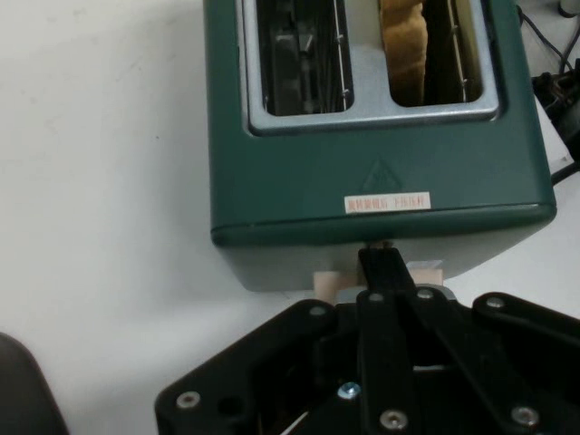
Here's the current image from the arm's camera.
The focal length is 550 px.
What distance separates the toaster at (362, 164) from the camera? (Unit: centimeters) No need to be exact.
20cm

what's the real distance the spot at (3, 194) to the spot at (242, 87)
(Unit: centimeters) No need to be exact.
24cm

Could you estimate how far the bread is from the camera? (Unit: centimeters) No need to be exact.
20cm

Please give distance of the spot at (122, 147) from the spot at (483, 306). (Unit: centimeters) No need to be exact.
29cm

